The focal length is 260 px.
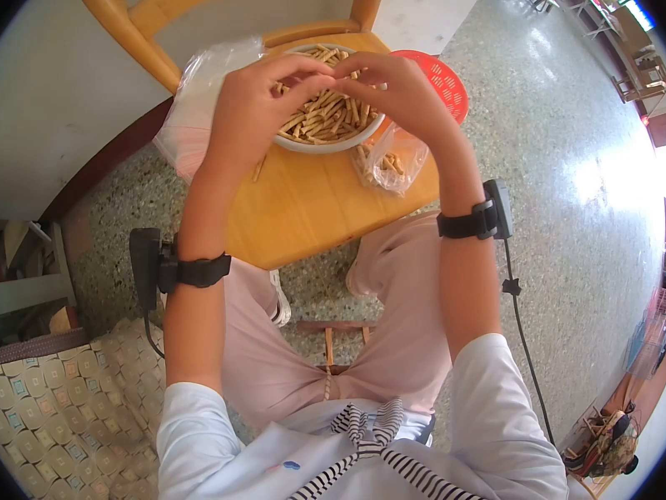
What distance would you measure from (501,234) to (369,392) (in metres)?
0.314

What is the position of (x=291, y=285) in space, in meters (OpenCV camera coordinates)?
(-0.132, 0.111, 0.803)

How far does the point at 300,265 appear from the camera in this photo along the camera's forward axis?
2.622 feet

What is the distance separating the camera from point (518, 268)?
830 millimetres

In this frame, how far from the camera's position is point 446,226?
0.248m

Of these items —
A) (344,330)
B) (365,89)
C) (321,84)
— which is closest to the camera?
(321,84)

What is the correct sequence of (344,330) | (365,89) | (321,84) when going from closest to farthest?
(321,84)
(365,89)
(344,330)

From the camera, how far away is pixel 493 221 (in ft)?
0.803

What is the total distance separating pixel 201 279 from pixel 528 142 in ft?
4.346

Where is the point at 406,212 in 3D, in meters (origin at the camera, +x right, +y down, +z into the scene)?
(0.115, -0.058, 0.386)

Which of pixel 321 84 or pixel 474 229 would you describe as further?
pixel 474 229

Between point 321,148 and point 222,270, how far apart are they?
0.627 feet

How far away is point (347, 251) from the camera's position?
2.659 ft

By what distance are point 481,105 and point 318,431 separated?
1.187 m

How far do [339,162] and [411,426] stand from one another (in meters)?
0.454

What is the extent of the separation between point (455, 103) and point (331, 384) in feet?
1.720

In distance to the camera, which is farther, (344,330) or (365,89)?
(344,330)

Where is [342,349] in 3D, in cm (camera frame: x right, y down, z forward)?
(3.3, 33.5, 81.7)

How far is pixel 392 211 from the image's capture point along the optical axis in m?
0.378

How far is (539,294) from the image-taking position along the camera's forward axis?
869 millimetres

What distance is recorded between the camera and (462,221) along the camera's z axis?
23.3 cm

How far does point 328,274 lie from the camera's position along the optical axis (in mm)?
803
